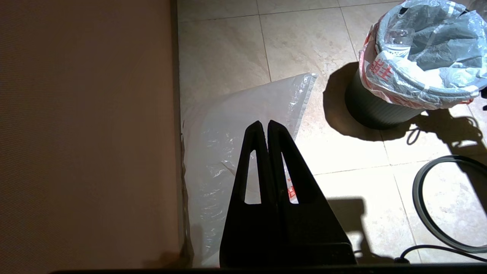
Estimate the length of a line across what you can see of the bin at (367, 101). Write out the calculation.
Physical size ~ 18.5 cm
Edge pixels: (346, 88), (402, 123)
Size in the image = sqrt((402 - 346)**2 + (123 - 88)**2) = 66 px
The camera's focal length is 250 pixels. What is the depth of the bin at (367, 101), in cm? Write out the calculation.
Distance = focal length * physical size / size in the image = 250 * 18.5 / 66 = 70.1 cm
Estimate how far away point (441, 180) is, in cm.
70.4
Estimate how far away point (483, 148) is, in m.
0.73
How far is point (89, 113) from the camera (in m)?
0.27
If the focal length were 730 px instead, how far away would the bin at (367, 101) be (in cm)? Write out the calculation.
Distance = focal length * physical size / size in the image = 730 * 18.5 / 66 = 204.6 cm
